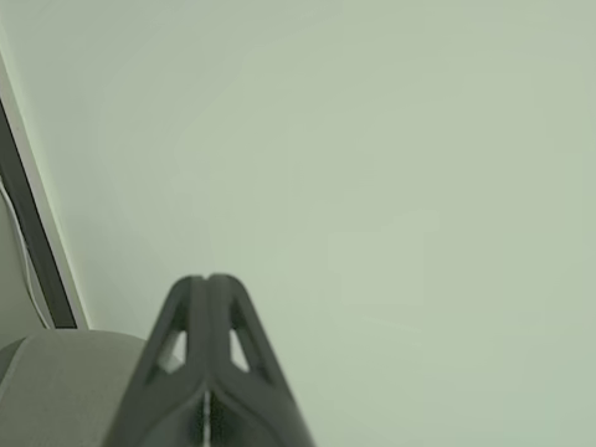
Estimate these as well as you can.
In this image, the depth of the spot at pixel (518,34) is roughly 744 millimetres.
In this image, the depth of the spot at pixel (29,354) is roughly 710 millimetres.
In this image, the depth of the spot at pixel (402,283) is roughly 929 millimetres.
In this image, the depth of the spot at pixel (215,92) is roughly 796 millimetres.
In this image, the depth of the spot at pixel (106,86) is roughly 793 millimetres.
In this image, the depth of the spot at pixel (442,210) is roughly 864 millimetres.
